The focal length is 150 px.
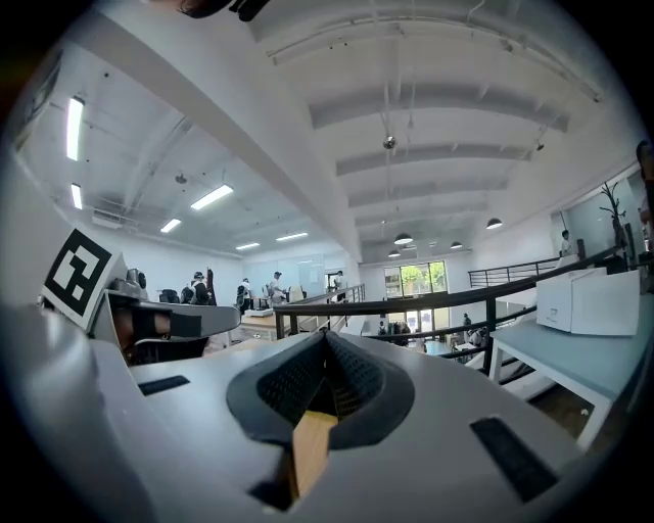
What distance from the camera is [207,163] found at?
95.25 inches

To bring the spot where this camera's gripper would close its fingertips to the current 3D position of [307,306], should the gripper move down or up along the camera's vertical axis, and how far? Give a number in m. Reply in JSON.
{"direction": "down", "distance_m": 0.307}

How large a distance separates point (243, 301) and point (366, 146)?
5590 mm

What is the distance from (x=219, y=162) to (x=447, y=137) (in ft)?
15.417

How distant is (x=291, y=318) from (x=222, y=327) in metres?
1.084

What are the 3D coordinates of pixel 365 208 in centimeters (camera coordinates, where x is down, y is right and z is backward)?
(-157.6, 125.3, -483.4)

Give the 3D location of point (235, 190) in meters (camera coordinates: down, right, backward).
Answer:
(-1.725, -2.360, -3.473)

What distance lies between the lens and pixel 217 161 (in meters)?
2.449

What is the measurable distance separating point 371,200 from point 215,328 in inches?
190.24

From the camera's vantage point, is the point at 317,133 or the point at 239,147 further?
the point at 317,133

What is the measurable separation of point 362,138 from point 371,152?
1.540 ft

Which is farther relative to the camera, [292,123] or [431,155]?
[431,155]

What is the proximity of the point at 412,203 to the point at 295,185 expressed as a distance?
4.377 meters

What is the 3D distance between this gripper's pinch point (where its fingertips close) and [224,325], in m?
0.098

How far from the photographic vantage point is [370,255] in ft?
21.688

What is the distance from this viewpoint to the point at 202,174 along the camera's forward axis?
263.8 centimetres

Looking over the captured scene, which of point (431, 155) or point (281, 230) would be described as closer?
point (431, 155)

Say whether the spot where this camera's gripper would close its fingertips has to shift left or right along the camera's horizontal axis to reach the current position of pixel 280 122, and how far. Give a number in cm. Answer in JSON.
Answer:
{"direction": "left", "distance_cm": 46.0}

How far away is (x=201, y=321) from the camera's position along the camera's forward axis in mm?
111

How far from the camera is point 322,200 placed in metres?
2.326

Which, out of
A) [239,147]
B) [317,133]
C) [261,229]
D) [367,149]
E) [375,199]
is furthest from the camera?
[261,229]

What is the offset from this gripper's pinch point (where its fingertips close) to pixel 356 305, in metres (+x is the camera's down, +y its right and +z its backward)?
(0.267, 0.198, -0.868)

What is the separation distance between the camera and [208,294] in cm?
312.3

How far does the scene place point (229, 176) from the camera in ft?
9.596

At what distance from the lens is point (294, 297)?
3.391 m

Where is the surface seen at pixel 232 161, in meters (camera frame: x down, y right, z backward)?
(-1.935, -1.915, -2.553)

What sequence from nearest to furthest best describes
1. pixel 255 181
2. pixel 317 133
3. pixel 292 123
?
pixel 292 123
pixel 317 133
pixel 255 181
